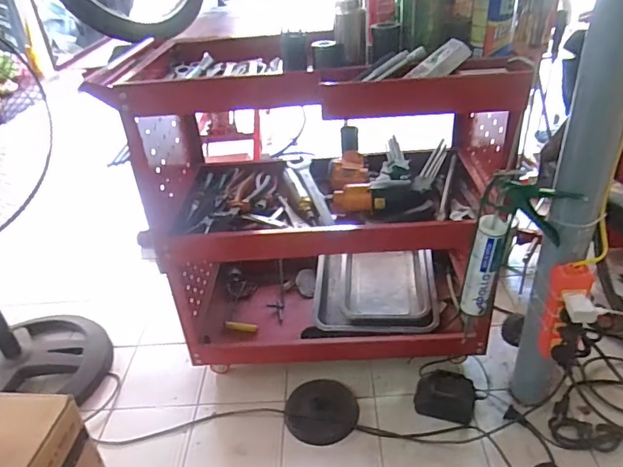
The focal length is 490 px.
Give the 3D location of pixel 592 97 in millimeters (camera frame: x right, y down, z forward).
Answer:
(404, -196, 704)

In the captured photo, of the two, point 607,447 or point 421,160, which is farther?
point 421,160

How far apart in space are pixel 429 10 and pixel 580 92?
252mm

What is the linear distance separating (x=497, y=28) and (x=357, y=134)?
0.480m

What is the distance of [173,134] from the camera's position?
1.052 m

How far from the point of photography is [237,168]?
1.191m

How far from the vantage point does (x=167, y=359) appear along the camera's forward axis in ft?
4.042

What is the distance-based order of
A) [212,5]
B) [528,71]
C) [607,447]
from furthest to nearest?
[212,5] → [607,447] → [528,71]

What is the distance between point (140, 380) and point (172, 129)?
59.5cm

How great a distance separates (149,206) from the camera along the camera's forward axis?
0.975 metres

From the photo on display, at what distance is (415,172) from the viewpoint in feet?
3.655

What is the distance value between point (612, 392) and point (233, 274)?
911 millimetres

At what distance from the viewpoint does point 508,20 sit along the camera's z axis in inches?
28.16

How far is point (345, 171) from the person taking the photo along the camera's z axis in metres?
1.108

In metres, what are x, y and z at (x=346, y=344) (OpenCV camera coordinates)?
(0.082, 0.258, 1.144)

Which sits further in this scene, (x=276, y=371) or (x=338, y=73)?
(x=276, y=371)

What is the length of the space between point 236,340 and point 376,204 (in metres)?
0.471

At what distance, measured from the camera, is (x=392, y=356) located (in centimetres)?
116.2

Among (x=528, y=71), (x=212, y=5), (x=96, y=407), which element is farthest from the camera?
(x=212, y=5)

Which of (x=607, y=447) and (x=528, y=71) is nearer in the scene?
(x=528, y=71)

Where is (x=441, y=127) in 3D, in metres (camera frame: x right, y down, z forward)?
(0.308, -0.251, 1.162)

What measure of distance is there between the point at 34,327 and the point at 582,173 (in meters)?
1.335

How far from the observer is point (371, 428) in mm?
1011
